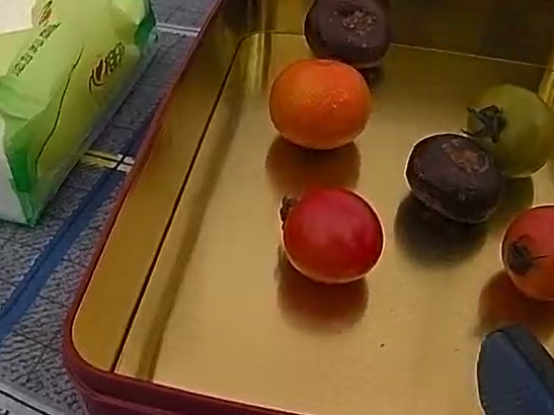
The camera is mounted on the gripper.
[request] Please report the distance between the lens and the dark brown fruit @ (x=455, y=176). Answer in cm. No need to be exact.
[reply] 21
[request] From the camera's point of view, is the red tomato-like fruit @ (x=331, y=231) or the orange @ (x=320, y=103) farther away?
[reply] orange
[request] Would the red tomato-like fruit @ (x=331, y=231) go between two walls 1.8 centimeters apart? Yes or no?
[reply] No
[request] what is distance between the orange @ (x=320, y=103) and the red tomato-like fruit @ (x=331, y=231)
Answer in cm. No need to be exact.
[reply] 6
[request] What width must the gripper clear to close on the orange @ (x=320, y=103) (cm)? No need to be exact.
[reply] 4
